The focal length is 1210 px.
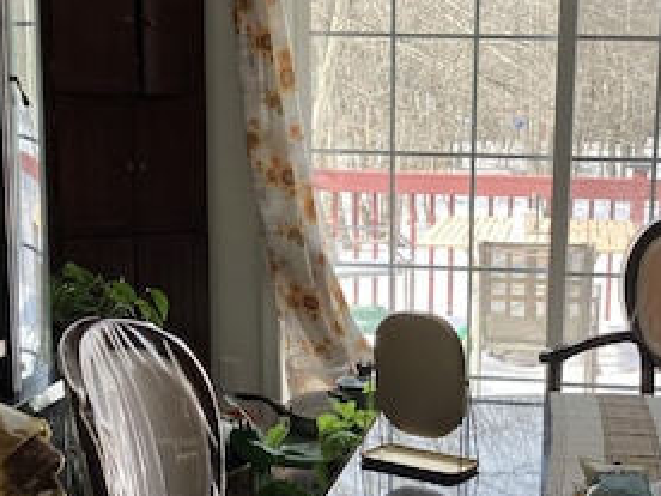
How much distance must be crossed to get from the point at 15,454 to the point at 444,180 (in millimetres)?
2705

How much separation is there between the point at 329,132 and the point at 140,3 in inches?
28.0

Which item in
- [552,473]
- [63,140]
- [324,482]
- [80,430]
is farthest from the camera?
[63,140]

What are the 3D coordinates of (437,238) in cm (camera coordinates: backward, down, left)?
(-393, -3, -35)

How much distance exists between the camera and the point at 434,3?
3.85 metres

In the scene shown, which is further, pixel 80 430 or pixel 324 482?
pixel 324 482

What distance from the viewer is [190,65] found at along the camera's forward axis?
12.6 feet

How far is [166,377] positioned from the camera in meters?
1.89

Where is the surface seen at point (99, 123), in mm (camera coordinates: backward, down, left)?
(-3691, -362, 675)

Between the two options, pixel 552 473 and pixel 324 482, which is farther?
pixel 324 482

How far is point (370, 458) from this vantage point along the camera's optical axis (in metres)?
1.96

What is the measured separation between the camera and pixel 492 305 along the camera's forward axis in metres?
3.92

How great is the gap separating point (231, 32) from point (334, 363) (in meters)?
1.09

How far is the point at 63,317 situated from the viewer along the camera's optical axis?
124 inches

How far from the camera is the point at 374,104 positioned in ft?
12.9

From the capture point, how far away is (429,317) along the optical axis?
1.74m

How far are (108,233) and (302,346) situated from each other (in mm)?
711

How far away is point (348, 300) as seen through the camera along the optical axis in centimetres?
399

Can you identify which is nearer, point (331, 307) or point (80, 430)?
point (80, 430)

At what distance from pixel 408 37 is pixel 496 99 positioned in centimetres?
34

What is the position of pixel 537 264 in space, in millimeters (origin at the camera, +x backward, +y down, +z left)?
(-3862, 53, -666)

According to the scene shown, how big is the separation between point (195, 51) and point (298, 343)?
3.17 feet

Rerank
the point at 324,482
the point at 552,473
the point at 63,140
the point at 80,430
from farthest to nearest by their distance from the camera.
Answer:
the point at 63,140 → the point at 324,482 → the point at 552,473 → the point at 80,430
